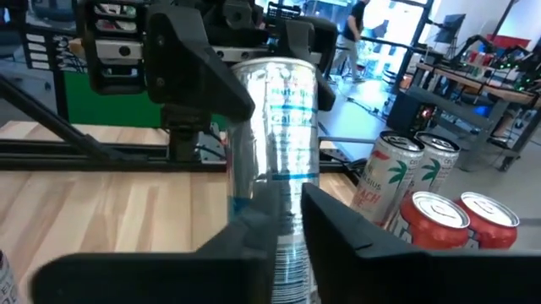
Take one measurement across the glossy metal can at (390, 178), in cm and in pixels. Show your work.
True span ≈ 5.3 cm
Opposite edges: (365, 167), (406, 186)
Apparent span = sqrt((406 - 365)^2 + (186 - 167)^2) = 45 px
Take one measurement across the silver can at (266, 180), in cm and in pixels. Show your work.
True span ≈ 4.7 cm
Opposite edges: (228, 180), (318, 180)
Apparent span = 318 - 228 = 90 px
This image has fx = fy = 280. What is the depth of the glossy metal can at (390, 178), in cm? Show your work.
Distance = focal length * true span / apparent span = 280 * 5.3 / 45 = 33.0 cm
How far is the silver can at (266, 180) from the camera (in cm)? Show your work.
Distance = focal length * true span / apparent span = 280 * 4.7 / 90 = 14.6 cm
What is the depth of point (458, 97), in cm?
329.0
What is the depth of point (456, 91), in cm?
334.8
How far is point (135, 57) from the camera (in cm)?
16.7
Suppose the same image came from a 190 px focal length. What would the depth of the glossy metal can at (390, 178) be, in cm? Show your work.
Distance = focal length * true span / apparent span = 190 * 5.3 / 45 = 22.4 cm
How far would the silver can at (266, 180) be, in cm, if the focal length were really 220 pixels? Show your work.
Distance = focal length * true span / apparent span = 220 * 4.7 / 90 = 11.5 cm
